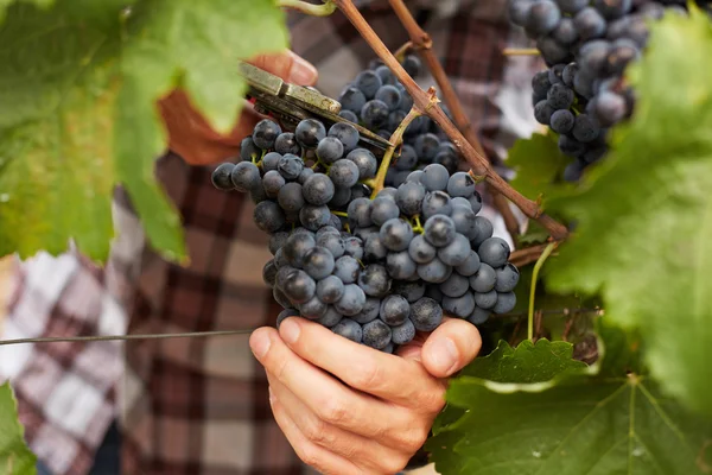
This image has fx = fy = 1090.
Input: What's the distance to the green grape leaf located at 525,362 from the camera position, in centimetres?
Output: 55.3 centimetres
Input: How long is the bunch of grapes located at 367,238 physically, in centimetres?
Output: 16.1 centimetres
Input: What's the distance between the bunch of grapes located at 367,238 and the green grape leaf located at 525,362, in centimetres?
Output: 10.2 centimetres
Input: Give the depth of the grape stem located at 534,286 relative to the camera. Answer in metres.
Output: 0.572 metres
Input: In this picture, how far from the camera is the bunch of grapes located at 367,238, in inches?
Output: 21.6 inches
